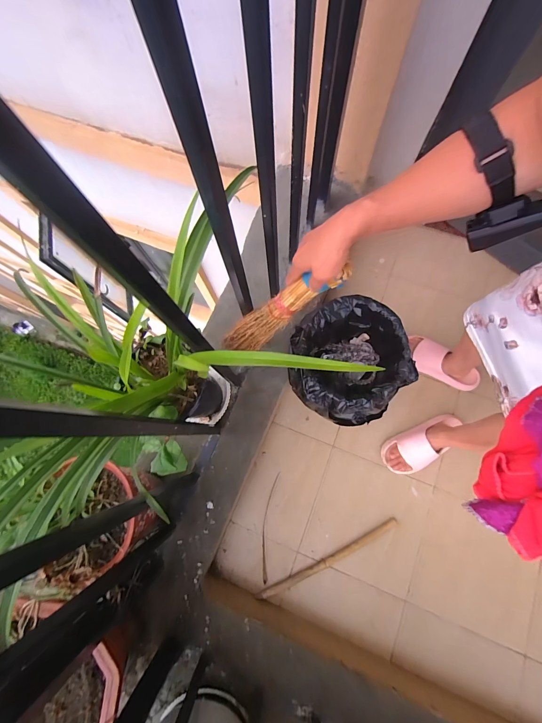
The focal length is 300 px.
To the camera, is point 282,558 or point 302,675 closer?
point 302,675

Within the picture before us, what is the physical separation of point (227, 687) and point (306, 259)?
2.871 feet

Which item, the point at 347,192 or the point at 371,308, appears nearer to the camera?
the point at 371,308

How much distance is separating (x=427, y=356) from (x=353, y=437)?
0.334 m

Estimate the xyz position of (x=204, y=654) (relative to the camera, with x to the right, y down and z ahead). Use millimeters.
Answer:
(-148, 651, 667)

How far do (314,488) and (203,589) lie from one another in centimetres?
37.5

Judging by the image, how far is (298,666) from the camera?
65.2cm

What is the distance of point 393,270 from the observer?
3.375 feet

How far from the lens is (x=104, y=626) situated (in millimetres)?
478

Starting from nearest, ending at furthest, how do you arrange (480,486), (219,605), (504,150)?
(504,150)
(480,486)
(219,605)

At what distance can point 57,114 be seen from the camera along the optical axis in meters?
1.210

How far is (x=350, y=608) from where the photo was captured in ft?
2.554

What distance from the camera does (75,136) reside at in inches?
48.50

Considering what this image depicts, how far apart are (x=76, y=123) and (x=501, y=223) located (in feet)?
5.321

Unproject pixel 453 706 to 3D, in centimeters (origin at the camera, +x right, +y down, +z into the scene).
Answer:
(41.7, 78.7, 68.3)

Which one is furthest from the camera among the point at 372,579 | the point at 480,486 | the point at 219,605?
the point at 372,579

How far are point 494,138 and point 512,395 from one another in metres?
0.461

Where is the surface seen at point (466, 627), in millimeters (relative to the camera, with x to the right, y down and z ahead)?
(501, 680, 766)

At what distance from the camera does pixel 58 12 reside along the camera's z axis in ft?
3.159

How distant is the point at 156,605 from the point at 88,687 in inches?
7.34

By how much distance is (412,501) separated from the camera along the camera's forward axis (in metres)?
0.833

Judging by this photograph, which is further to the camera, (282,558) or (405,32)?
(282,558)

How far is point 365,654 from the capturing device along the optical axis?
0.727m
